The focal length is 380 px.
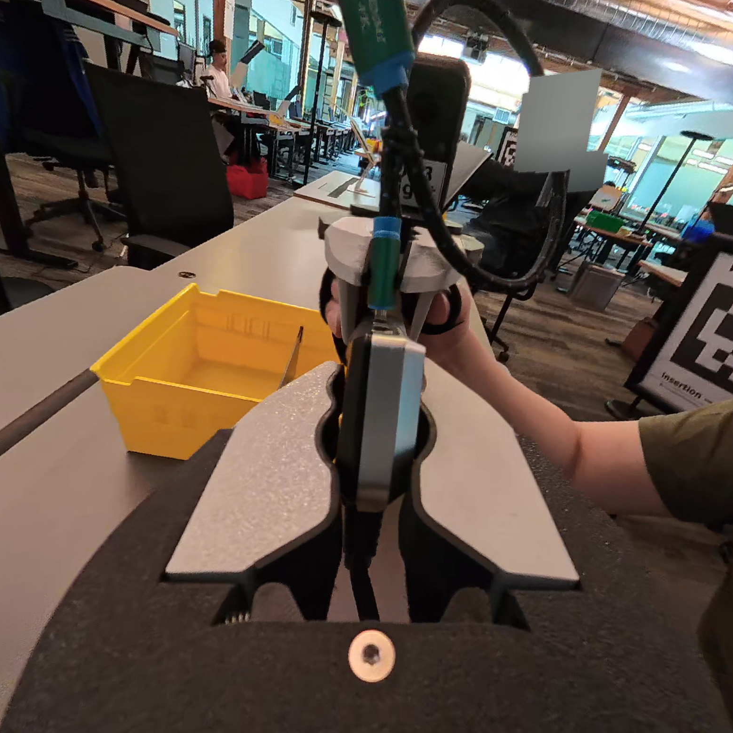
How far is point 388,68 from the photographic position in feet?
0.360

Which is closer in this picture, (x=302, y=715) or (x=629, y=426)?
(x=302, y=715)

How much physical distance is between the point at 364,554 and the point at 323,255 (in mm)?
1147

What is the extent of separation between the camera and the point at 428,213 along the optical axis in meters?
0.133

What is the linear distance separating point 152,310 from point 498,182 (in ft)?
5.634

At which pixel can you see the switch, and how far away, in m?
(382, 414), 0.088 m

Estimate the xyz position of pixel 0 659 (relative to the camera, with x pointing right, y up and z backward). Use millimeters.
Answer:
(-222, -179, -227)

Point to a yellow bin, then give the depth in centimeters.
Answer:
(208, 367), 51.7 centimeters

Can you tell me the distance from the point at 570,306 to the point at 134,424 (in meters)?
4.315

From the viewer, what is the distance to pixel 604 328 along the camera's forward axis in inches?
139.71

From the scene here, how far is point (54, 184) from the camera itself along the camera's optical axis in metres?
3.365

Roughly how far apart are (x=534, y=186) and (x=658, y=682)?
2099 millimetres

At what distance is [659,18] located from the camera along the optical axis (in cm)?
452.7

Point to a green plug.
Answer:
(384,274)

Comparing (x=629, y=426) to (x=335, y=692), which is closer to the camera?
(x=335, y=692)

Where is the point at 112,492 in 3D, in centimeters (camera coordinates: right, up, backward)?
(-22.4, -11.3, -33.7)

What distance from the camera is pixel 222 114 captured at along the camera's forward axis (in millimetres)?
4575

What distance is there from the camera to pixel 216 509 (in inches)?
2.85

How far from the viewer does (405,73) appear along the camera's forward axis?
0.370ft

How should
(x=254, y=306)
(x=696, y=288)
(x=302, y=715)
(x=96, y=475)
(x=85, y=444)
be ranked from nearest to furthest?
(x=302, y=715), (x=96, y=475), (x=85, y=444), (x=254, y=306), (x=696, y=288)
